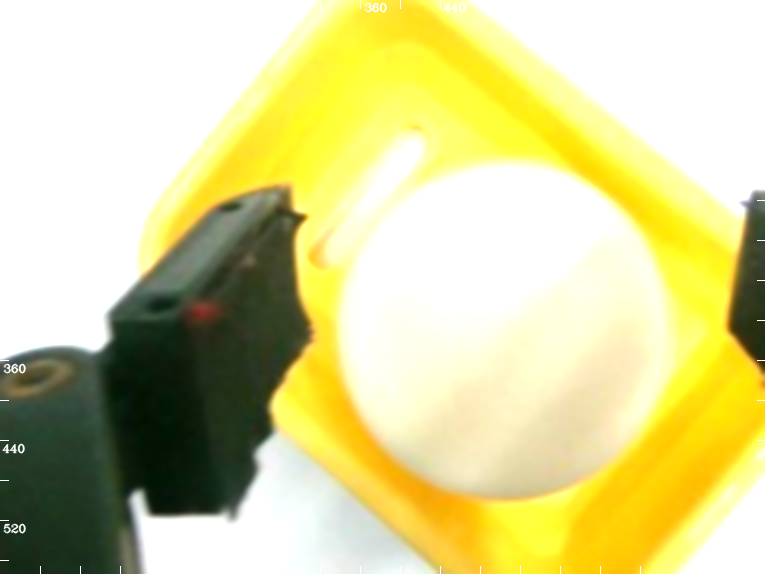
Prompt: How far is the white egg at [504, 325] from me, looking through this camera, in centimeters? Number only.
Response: 12.5

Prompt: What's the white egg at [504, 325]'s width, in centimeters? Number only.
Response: 6.3

